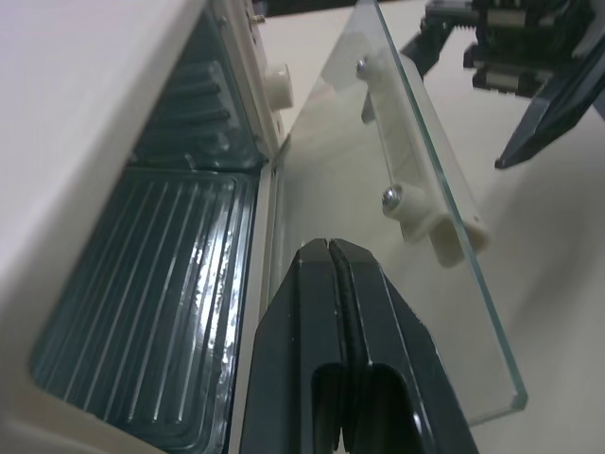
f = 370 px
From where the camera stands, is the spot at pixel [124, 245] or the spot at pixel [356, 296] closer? Going with the spot at pixel [356, 296].
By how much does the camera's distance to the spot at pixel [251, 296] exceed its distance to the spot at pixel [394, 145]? The spot at pixel [251, 296] is 3 in farther back.
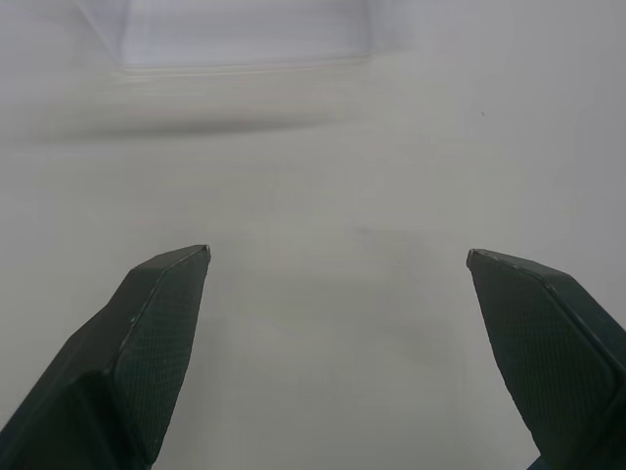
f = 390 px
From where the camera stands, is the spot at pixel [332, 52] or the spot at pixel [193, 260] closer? Going with the spot at pixel [193, 260].
